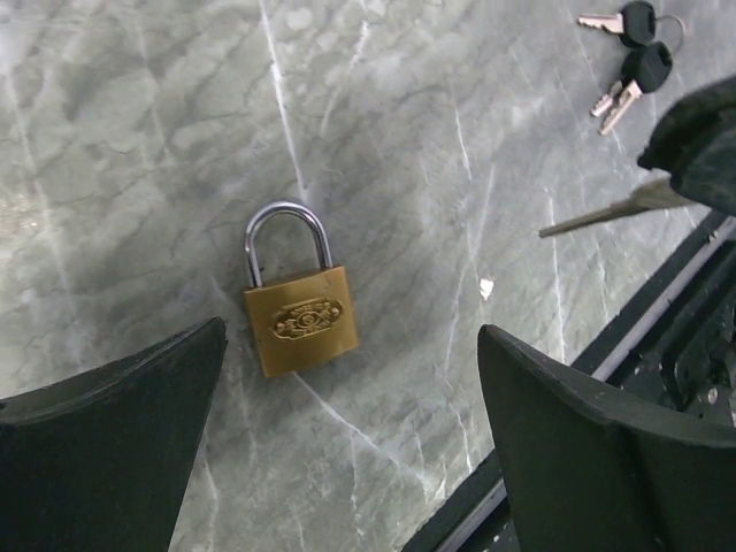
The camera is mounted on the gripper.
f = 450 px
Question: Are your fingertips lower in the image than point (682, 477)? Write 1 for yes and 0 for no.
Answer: 0.

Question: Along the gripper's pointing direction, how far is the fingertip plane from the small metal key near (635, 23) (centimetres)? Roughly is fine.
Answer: Approximately 17 centimetres.

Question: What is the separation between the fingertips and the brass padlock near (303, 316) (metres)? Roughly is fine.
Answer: 0.02 metres.

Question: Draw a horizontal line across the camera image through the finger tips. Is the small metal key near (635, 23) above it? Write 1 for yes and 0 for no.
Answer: 1.

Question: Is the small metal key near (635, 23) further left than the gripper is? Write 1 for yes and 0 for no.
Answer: 0

